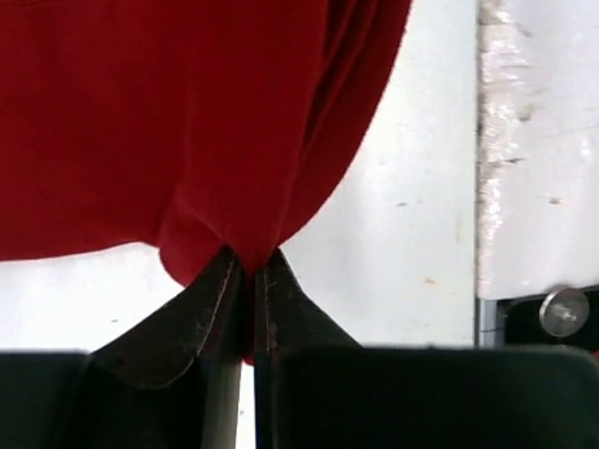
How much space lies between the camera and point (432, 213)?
29.9 cm

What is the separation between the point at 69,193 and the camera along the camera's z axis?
0.253 m

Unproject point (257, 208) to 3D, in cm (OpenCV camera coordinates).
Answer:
(-1.1, -0.4, 14.1)

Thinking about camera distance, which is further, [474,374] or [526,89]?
[526,89]

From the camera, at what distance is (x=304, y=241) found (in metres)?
0.288

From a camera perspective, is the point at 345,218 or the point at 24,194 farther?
the point at 345,218

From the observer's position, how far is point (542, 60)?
287mm

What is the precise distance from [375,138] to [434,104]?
0.113ft

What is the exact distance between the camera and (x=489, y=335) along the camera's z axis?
1.088ft

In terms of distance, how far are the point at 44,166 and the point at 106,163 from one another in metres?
0.028

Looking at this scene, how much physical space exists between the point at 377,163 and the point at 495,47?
0.083m

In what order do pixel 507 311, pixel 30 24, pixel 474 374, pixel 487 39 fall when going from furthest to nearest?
pixel 507 311
pixel 487 39
pixel 30 24
pixel 474 374

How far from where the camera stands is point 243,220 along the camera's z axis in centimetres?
14.2

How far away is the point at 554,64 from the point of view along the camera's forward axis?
28.9 cm

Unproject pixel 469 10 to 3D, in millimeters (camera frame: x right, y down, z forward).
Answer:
(84, -105, 272)

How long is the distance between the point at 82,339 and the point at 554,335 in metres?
0.268

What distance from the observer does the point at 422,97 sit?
28.0cm

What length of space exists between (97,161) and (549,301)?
0.865 ft

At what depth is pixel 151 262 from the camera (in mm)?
275

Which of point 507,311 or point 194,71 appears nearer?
point 194,71

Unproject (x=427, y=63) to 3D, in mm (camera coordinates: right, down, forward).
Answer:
(63, -80, 275)

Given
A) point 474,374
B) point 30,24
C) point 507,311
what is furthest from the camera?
point 507,311

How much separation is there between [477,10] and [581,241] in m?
0.144
